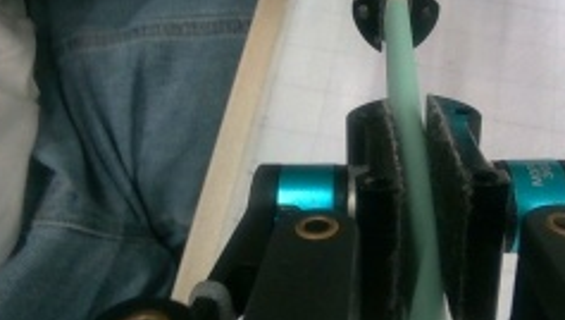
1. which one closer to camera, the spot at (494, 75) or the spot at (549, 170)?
The spot at (549, 170).
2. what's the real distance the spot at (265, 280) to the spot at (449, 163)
3.5 centimetres.
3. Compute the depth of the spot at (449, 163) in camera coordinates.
7.7 centimetres.
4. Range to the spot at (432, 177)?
8.5 centimetres.
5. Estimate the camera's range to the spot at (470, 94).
20.9 centimetres.
